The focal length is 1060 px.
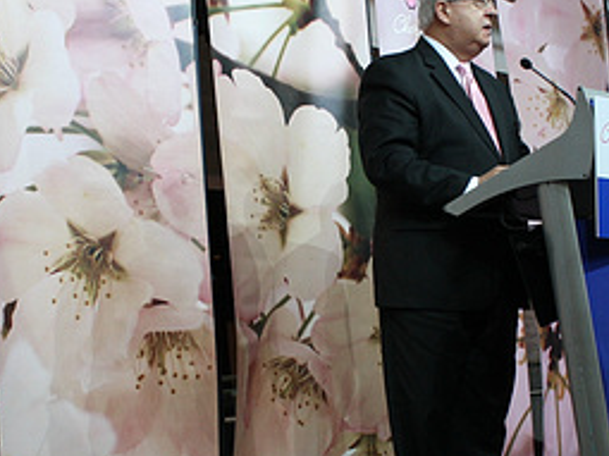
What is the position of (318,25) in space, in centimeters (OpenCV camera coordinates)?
(5, -68, 356)

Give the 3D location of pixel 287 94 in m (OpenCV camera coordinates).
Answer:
(-0.05, -0.43, 3.41)

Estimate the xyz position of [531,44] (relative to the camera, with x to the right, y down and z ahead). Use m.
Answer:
(0.93, -0.75, 4.36)

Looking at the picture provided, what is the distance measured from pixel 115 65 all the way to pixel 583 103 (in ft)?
4.74

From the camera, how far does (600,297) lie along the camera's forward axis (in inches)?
84.1

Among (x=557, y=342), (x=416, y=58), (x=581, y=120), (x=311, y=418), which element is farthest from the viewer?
(x=557, y=342)

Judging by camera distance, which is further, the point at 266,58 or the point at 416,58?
the point at 266,58

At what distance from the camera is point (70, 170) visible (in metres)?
2.85

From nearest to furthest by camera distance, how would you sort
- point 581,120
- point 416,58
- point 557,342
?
point 581,120, point 416,58, point 557,342

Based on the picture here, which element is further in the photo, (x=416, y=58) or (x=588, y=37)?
(x=588, y=37)

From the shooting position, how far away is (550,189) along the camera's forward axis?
2126mm

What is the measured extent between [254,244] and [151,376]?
0.55 meters

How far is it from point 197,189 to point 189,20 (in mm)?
530

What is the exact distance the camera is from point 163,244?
118 inches

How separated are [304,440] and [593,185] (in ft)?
4.74

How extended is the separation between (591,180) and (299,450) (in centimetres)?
144

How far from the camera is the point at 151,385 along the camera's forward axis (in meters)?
2.87

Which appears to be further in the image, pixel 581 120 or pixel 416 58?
pixel 416 58

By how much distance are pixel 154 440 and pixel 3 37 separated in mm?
1143

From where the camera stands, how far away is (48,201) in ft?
9.17

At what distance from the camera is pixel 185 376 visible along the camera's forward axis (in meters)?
2.94

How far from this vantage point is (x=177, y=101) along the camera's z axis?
10.2ft

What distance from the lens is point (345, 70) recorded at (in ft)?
11.8
